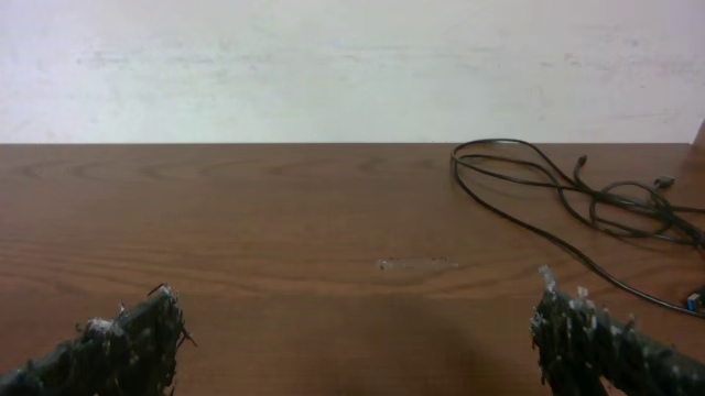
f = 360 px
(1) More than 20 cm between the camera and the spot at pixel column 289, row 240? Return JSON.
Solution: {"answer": true}
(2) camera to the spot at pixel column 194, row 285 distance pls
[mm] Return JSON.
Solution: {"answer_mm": 336}
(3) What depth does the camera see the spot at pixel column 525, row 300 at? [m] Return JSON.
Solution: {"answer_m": 0.316}
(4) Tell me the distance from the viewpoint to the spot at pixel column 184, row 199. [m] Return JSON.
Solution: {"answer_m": 0.470}
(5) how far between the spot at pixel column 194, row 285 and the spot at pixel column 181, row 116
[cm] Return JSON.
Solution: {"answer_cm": 37.4}
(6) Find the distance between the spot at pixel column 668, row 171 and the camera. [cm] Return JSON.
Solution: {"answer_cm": 51.9}
